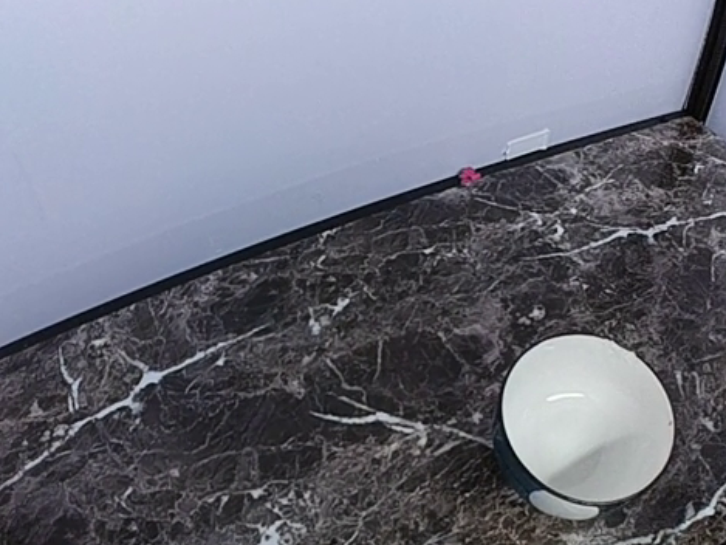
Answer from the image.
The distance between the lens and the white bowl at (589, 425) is 32.2 cm.
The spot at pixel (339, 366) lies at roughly 38.7 cm from the camera.
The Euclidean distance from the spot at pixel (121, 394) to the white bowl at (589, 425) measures 34.1 cm.
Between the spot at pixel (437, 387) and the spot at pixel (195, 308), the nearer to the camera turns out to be the spot at pixel (437, 387).
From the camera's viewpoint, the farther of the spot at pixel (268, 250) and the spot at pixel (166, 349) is the spot at pixel (268, 250).
